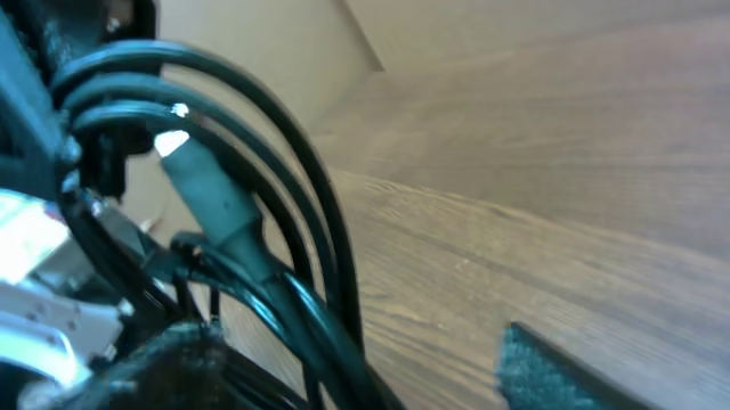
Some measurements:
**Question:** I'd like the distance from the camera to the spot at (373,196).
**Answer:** 0.61 m.

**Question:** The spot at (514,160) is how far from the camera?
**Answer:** 0.49 m.

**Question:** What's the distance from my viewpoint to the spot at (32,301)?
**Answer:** 0.33 m.

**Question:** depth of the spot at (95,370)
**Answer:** 0.33 m.

